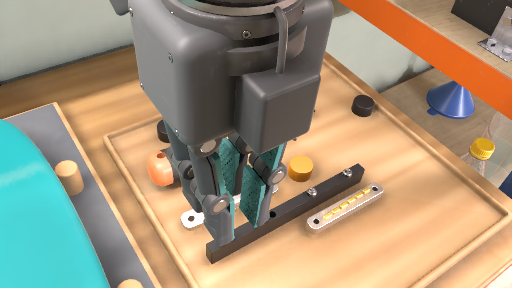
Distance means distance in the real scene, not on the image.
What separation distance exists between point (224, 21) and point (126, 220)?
29.2cm

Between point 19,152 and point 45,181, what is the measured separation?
1.70 inches

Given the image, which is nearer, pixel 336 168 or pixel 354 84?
pixel 336 168

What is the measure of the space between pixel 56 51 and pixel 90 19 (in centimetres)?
5.8

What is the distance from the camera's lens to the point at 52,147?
17.57 inches

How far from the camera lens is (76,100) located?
520mm

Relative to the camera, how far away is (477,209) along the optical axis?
0.44 m

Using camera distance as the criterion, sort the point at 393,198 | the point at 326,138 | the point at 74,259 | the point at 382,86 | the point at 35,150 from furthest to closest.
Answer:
the point at 382,86 → the point at 326,138 → the point at 393,198 → the point at 35,150 → the point at 74,259

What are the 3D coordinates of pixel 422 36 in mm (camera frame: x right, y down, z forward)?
(199, -129, 534)

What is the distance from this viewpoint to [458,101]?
1.04 metres

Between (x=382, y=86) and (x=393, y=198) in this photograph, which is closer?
(x=393, y=198)

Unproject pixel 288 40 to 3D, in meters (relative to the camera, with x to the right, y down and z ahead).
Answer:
(0.014, -0.043, 0.186)

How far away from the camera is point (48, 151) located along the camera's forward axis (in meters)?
0.44

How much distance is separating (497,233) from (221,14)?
38.7 centimetres

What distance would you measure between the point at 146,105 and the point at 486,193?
38.0cm

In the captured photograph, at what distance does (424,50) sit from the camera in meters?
0.54

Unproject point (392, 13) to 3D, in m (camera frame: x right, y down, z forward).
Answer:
(0.171, -0.163, 0.559)

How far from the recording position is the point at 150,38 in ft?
0.61

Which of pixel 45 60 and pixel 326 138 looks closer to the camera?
pixel 326 138

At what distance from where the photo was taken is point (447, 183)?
1.519 feet

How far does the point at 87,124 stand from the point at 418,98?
0.85 metres

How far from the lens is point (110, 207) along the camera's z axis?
403 mm

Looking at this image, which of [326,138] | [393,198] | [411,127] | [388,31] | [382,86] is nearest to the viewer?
[393,198]
